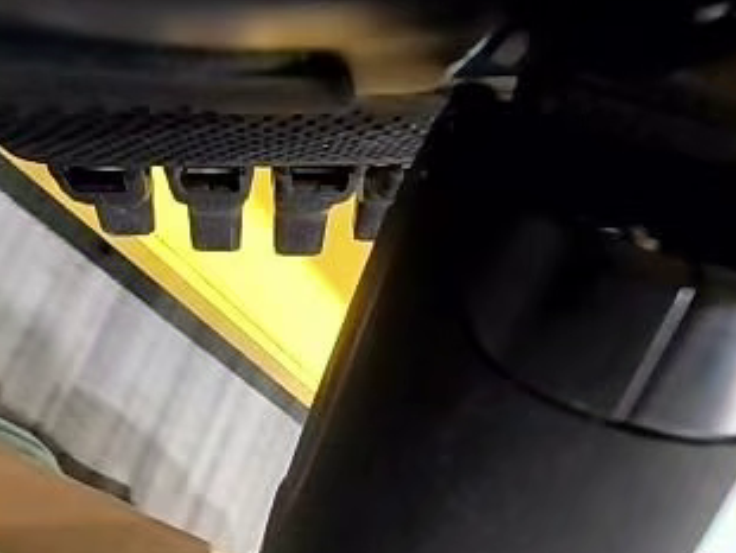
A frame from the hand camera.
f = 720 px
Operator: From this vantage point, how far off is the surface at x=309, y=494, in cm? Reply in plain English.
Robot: Around 8.4 centimeters.
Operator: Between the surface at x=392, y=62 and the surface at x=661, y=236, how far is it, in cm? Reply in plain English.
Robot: It comes to 2.7 centimeters.
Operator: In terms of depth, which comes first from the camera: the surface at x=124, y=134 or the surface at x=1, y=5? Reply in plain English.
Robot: The surface at x=1, y=5 is the nearer one.
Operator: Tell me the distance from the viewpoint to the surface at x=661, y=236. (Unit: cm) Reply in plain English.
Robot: It's about 6.5 centimeters away.
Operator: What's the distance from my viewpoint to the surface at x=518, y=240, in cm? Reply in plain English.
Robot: About 6.4 centimeters.
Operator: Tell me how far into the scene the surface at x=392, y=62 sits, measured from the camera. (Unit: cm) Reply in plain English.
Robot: 6.4 centimeters, roughly.
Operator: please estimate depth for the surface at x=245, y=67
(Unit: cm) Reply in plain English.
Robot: 6.2 centimeters.
